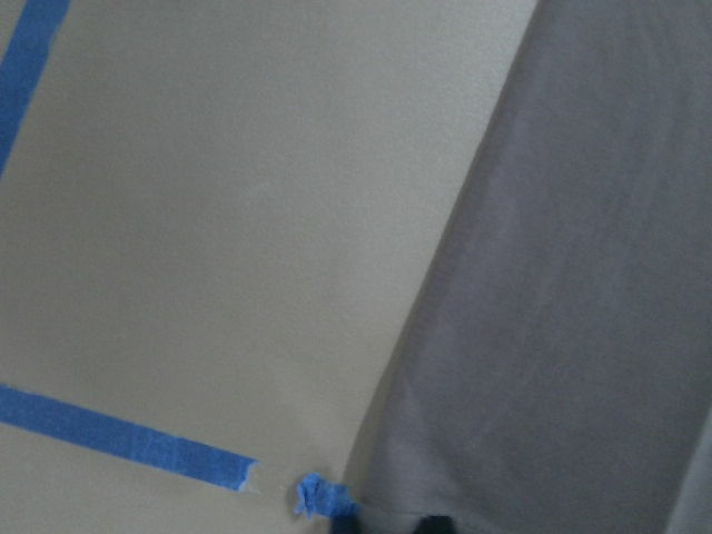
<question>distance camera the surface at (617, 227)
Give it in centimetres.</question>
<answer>The surface at (617, 227) sits about 17.3 cm away.</answer>
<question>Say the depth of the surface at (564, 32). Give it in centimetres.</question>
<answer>About 16.4 cm.</answer>
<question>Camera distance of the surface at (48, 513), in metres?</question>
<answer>Somewhere near 0.145 m.</answer>
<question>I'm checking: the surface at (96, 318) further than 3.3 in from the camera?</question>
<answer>Yep.</answer>
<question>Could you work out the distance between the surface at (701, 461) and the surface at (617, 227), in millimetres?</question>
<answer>Straight line: 90 mm.</answer>
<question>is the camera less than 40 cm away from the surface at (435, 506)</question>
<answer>Yep.</answer>
